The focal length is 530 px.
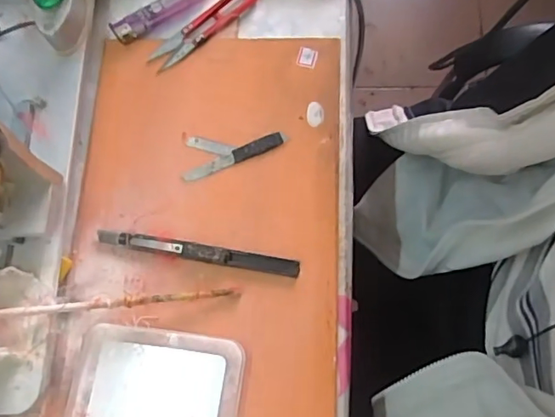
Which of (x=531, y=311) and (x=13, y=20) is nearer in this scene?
(x=531, y=311)

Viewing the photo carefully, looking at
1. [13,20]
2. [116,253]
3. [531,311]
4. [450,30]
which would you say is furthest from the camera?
[450,30]

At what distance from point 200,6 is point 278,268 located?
0.731ft

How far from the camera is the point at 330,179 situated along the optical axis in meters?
0.38

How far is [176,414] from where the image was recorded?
13.47 inches

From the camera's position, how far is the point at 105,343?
1.172 feet

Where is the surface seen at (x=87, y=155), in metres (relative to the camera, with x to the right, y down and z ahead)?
(-0.143, -0.040, 0.406)

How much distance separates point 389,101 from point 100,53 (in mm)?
795

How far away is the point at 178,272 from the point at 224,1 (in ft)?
0.72

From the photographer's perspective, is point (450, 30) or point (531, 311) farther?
point (450, 30)

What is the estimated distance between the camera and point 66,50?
404mm

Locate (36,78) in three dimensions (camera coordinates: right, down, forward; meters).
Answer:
(-0.180, -0.097, 0.403)

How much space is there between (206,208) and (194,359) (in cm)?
10.3

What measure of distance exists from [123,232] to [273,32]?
7.61 inches

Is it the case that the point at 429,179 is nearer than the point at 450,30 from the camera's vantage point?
Yes

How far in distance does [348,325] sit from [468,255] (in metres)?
0.11

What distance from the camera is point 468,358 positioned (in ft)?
1.13

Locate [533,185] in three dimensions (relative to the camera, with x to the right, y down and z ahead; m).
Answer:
(0.174, -0.016, 0.350)

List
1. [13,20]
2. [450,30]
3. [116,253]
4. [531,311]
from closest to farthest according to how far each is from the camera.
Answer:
1. [531,311]
2. [116,253]
3. [13,20]
4. [450,30]

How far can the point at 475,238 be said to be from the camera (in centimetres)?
36.6

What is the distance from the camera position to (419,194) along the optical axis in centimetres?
45.8

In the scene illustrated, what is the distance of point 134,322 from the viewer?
1.182 ft

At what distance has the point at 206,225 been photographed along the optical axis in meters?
0.37
